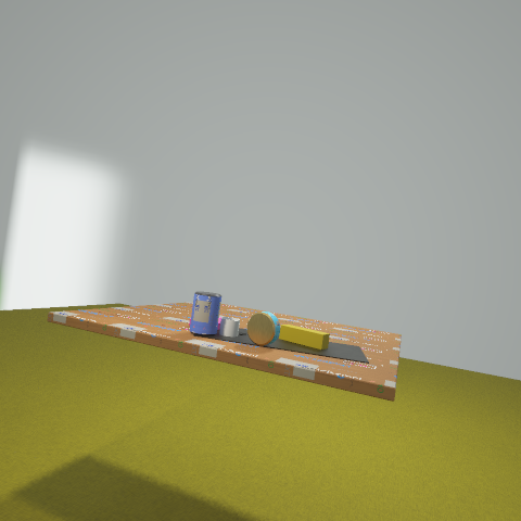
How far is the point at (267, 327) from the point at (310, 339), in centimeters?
approximately 15cm
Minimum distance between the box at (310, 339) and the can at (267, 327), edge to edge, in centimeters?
approximately 10cm
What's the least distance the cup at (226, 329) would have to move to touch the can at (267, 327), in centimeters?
approximately 5cm
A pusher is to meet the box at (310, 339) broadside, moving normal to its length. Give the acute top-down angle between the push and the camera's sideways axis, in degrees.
approximately 53°
